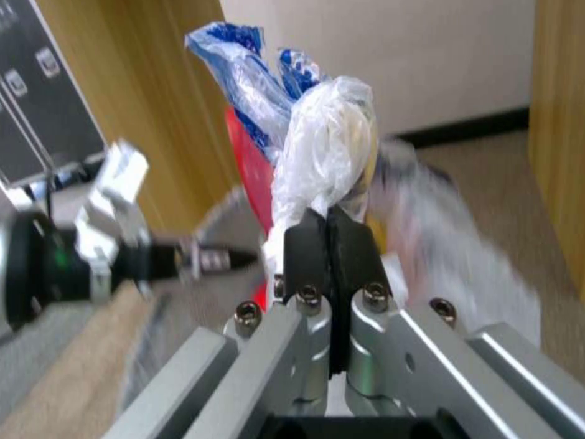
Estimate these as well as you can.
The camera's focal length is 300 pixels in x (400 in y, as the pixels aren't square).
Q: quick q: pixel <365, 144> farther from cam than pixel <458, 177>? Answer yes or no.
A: No.
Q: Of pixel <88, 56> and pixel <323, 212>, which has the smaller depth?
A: Pixel <323, 212>.
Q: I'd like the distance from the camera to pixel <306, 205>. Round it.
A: ~14 cm.
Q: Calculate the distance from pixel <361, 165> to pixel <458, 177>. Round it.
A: ~71 cm.
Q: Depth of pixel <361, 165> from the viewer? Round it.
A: ~14 cm.
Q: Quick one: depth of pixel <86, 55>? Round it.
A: ~44 cm.
